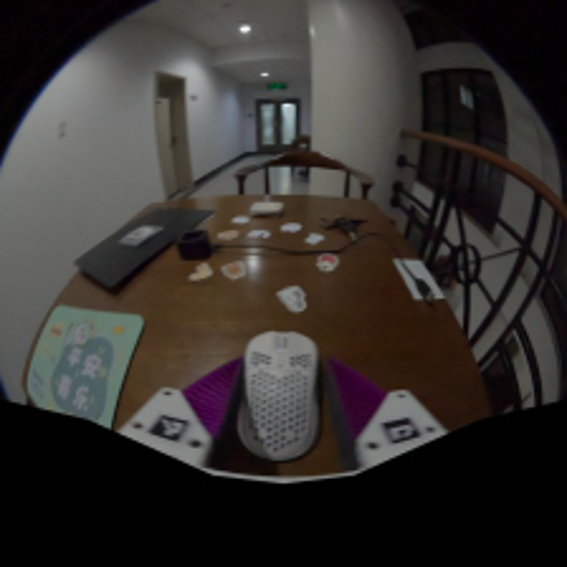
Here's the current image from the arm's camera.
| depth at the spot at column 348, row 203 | 56.1 centimetres |
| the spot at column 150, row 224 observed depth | 45.5 centimetres |
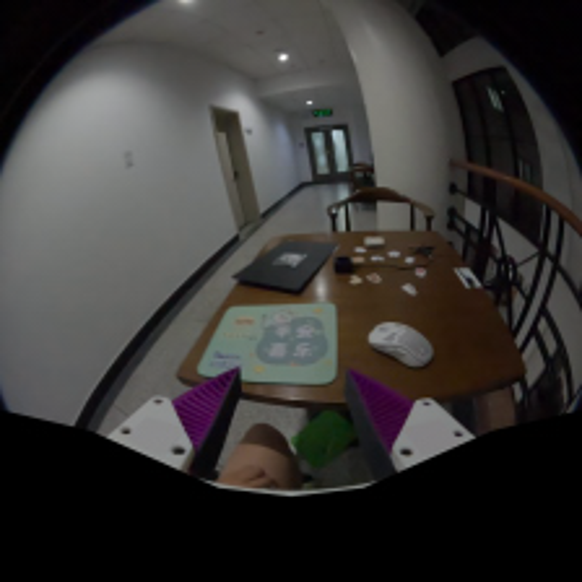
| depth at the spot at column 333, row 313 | 48.6 centimetres |
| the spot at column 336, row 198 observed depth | 479.3 centimetres |
